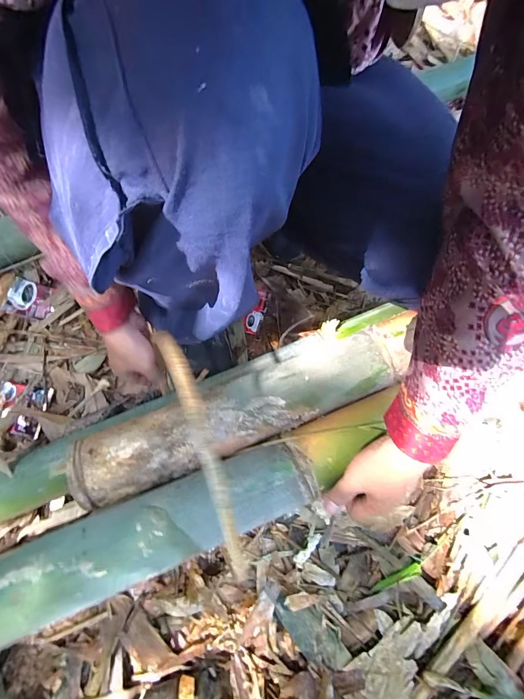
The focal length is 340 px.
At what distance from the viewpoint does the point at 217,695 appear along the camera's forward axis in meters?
0.511

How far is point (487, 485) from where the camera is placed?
572 mm

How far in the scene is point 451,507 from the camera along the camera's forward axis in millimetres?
590

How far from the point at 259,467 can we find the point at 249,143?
1.144 feet

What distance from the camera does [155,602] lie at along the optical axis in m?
0.535

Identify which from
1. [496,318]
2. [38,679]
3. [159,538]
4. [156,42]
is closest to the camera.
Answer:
[156,42]

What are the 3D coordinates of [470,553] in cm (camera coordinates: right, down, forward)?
(34.2, 33.6, 55.2)

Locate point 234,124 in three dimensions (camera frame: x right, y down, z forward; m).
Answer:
(-0.013, -0.105, 0.161)

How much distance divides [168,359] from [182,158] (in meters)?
0.230

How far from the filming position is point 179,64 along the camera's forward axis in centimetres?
14.7

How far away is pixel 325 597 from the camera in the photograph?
21.53 inches

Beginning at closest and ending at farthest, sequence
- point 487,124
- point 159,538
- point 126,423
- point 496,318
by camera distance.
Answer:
point 487,124 → point 496,318 → point 159,538 → point 126,423

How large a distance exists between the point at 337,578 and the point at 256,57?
0.655 m

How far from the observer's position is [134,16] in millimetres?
145

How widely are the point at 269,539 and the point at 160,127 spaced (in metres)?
0.586

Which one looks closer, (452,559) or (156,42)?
(156,42)

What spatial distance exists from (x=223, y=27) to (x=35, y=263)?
0.659 m

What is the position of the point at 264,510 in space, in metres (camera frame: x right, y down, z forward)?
(0.003, 0.194, 0.404)

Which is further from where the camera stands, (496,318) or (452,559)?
(452,559)

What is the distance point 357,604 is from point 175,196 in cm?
64.3

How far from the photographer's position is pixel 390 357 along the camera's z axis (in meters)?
0.464

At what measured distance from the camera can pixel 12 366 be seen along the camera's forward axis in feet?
1.963
